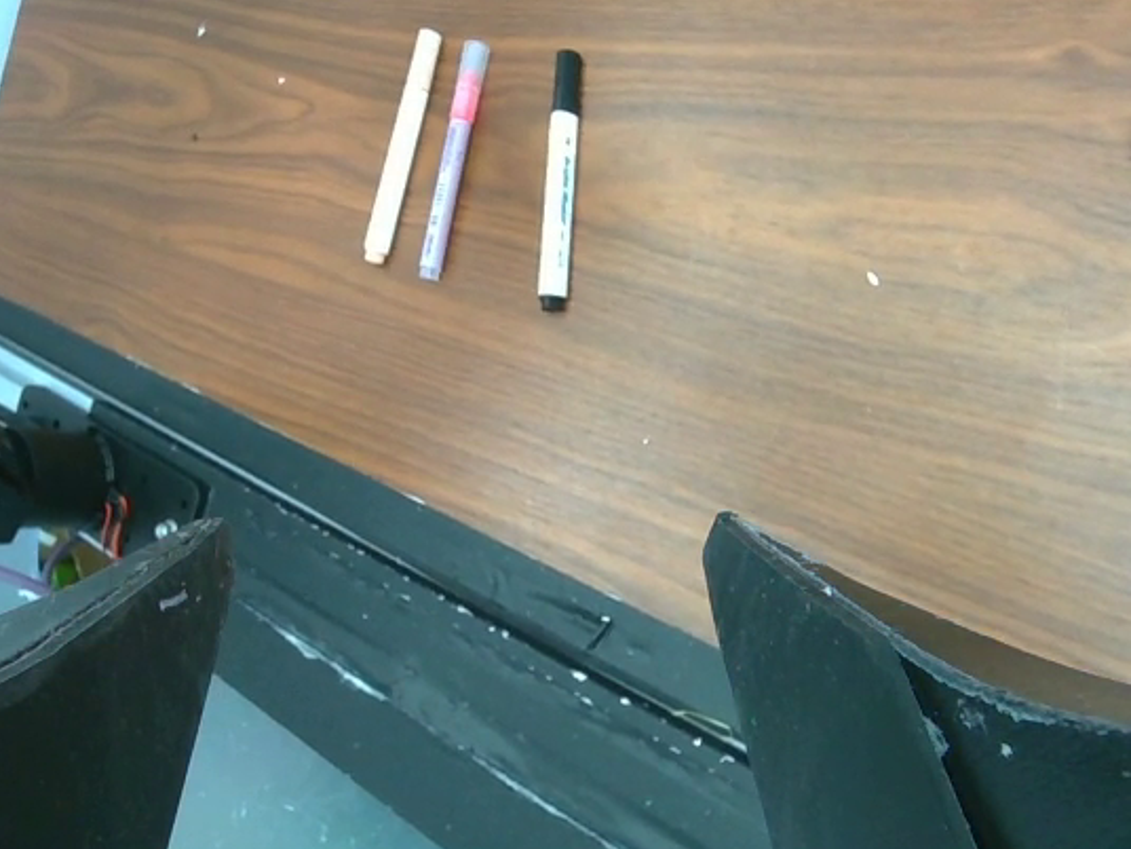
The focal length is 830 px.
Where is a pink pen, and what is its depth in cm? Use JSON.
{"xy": [477, 53], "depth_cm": 41.3}
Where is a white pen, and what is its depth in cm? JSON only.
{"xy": [410, 112], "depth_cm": 43.2}
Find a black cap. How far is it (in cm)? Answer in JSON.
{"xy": [566, 64], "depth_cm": 38.8}
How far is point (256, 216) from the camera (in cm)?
49.5
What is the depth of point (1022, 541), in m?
0.294
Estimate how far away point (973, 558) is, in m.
0.301
